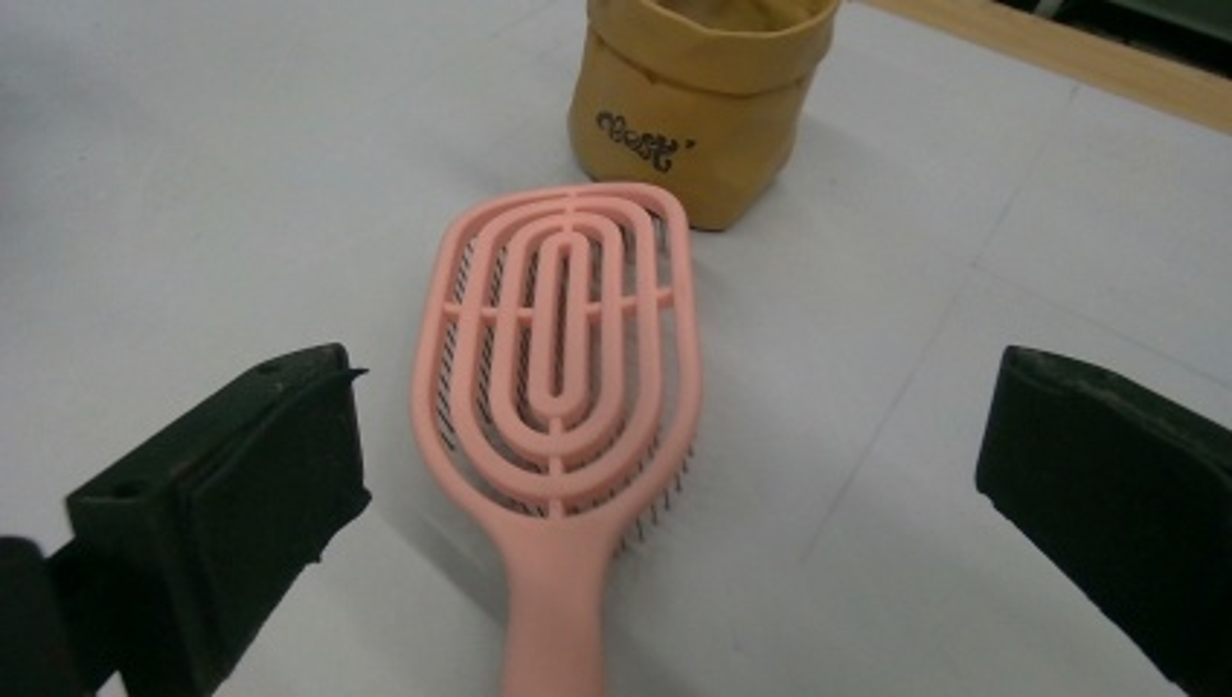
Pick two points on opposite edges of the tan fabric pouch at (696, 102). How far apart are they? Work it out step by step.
Real size ≈ 7.6 cm
Endpoints: (577, 83), (798, 119)
Size in the image = √((798 − 577)² + (119 − 83)²) = 224 px
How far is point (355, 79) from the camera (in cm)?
28.5
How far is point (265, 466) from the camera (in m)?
0.068
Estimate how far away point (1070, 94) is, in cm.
29.6
